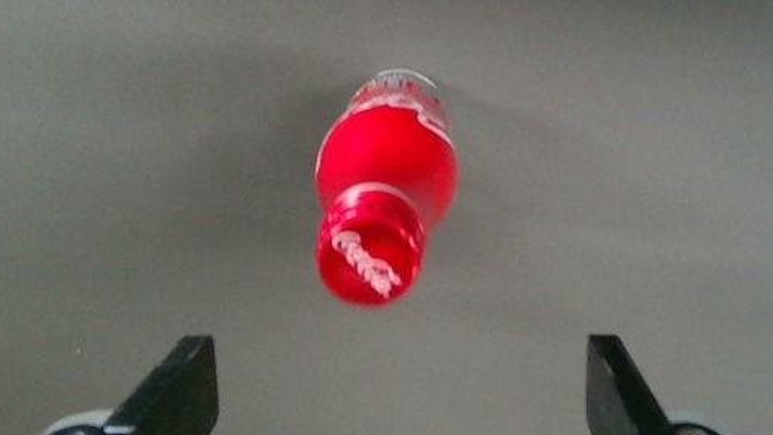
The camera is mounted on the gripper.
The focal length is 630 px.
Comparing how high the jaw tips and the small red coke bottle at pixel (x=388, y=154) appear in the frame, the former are lower.
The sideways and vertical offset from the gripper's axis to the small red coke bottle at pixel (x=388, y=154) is 0.5 centimeters left and 4.0 centimeters up.
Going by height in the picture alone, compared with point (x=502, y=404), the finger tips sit higher.
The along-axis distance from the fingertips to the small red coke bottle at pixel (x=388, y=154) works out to 4.9 centimeters.
